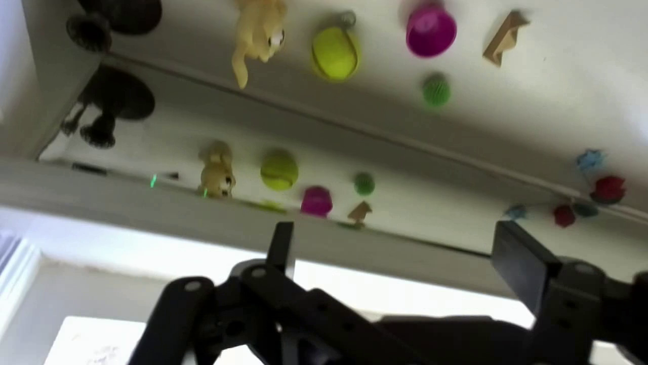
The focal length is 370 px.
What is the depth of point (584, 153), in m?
0.65
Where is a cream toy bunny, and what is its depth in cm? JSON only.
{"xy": [261, 30], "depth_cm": 36.8}
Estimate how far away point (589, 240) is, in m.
0.85
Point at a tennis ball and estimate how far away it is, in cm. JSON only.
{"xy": [335, 54], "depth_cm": 43.5}
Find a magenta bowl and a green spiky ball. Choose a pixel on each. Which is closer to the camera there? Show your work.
Magenta bowl: at (431, 33), depth ≈ 44.5 cm
Green spiky ball: at (436, 90), depth ≈ 52.3 cm
Depths: 44.5 < 52.3
Closer to the camera: magenta bowl
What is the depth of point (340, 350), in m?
0.08
